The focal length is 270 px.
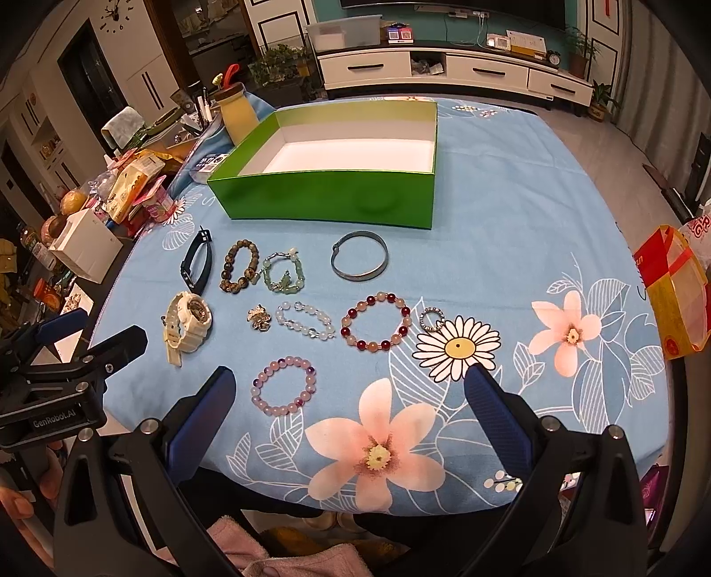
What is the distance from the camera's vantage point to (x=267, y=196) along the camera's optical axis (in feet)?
0.98

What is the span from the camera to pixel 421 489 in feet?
0.52

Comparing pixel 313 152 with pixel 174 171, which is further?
pixel 174 171

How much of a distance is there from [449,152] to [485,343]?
29.4 centimetres

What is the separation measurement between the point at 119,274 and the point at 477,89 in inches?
84.25

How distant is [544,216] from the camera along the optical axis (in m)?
0.27

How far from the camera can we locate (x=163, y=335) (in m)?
0.25

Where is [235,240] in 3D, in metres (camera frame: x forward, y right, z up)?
(0.329, -0.150, 0.063)

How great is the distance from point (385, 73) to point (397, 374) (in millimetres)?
1911

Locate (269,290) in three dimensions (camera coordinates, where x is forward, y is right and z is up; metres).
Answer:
(0.277, -0.085, -0.002)

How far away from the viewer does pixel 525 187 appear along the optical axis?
300 millimetres

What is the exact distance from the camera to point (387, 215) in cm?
28.3

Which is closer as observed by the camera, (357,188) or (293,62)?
(357,188)

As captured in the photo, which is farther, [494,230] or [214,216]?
[214,216]

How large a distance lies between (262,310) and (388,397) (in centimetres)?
14.0

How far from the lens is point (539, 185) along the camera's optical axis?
29.9cm

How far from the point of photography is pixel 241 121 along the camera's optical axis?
0.44m

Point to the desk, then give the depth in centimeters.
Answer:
(510, 248), 25.5 centimeters
